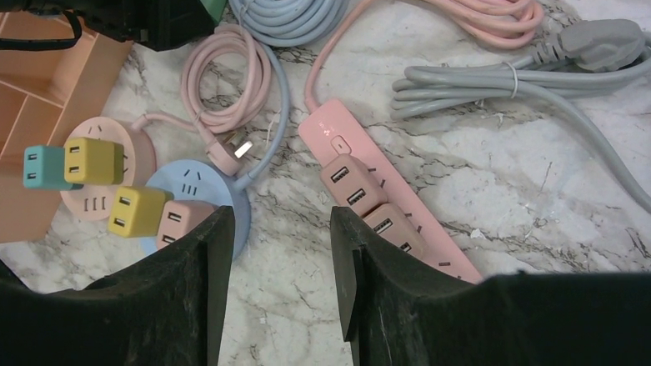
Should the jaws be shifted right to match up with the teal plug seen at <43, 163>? no
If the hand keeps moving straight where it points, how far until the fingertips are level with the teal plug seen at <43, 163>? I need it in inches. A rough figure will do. 5
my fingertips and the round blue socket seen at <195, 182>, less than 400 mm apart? yes
